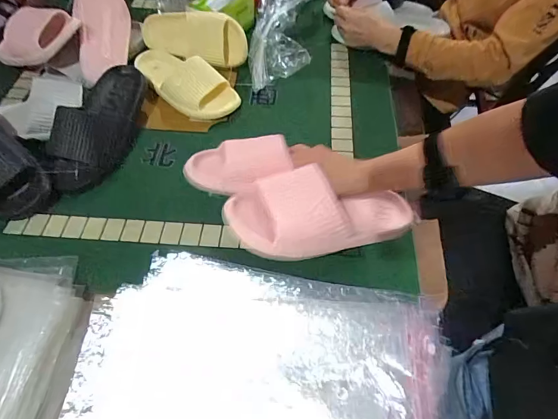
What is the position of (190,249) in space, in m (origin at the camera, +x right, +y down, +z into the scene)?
(-0.134, 0.060, 0.538)

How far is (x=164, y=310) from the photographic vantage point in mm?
462

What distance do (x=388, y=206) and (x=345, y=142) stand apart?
209mm

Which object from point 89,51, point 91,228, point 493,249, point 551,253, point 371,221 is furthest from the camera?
point 493,249

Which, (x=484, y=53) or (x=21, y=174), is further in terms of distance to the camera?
(x=484, y=53)

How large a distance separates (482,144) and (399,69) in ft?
1.676

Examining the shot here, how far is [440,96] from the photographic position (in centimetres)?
90.9

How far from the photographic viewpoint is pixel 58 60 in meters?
0.704

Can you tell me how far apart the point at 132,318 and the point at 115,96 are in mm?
444

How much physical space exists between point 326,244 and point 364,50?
58.1cm

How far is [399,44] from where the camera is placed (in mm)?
785

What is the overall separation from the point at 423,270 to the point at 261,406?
323 millimetres

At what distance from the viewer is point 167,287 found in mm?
477

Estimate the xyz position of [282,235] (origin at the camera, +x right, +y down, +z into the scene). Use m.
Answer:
(0.004, 0.030, 0.410)

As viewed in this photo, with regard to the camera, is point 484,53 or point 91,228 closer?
point 91,228

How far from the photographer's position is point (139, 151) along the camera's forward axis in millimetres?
641

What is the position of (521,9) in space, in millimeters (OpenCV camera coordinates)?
(459, -378, 669)

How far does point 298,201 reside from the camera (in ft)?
1.416

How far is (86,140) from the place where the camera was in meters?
0.603

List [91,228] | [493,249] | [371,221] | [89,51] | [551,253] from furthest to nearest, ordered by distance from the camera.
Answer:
[493,249]
[551,253]
[89,51]
[91,228]
[371,221]

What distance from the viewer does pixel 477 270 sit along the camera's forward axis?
0.883 metres

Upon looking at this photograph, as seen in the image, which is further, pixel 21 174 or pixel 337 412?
pixel 21 174

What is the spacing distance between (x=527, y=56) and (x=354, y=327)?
658 mm
